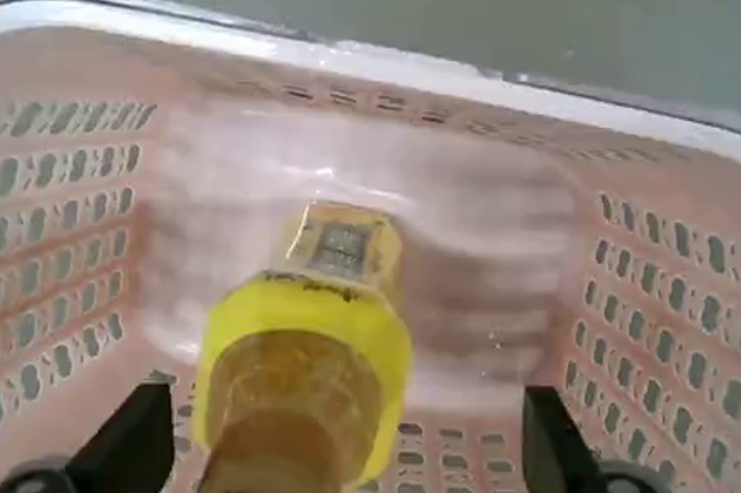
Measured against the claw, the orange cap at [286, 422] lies left.
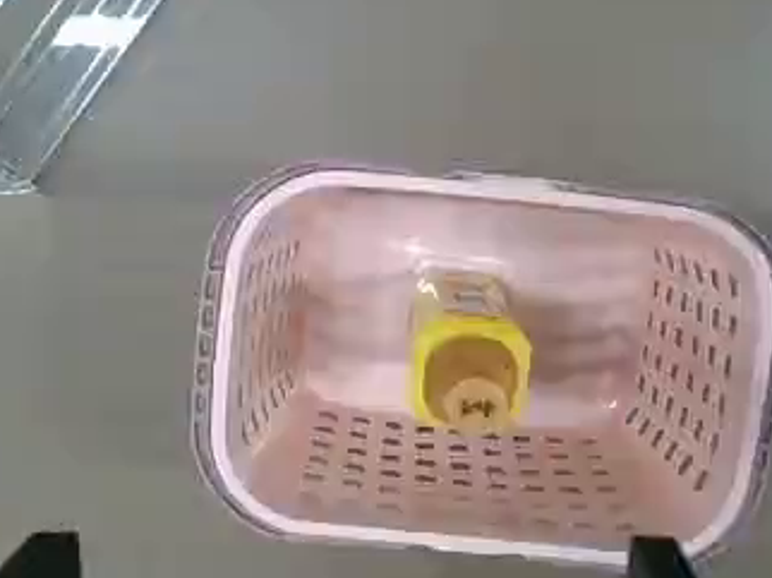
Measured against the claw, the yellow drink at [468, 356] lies right.
